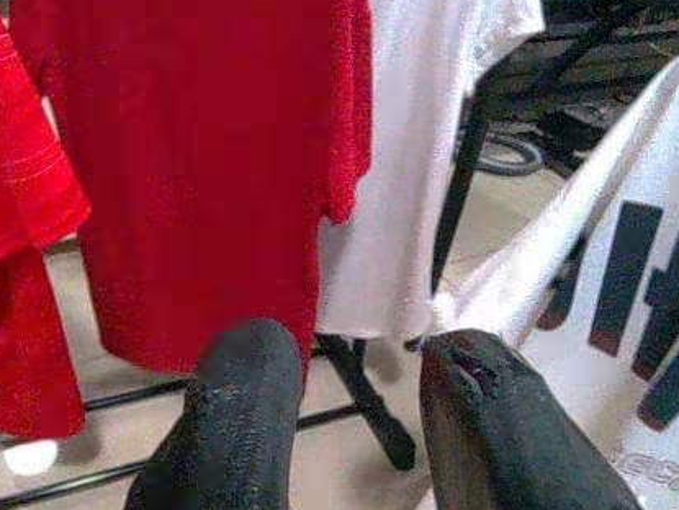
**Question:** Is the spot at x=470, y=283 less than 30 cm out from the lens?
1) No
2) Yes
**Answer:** 1)

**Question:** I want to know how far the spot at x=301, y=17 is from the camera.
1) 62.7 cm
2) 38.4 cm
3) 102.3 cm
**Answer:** 1)

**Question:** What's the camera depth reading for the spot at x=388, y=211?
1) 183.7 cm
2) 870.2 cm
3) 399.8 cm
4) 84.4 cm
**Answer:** 4)

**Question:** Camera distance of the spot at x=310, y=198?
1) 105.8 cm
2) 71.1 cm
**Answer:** 2)

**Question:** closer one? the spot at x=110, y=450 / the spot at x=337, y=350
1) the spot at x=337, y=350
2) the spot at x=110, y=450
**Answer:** 2)

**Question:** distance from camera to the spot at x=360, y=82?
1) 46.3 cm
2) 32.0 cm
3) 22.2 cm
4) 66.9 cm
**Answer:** 4)

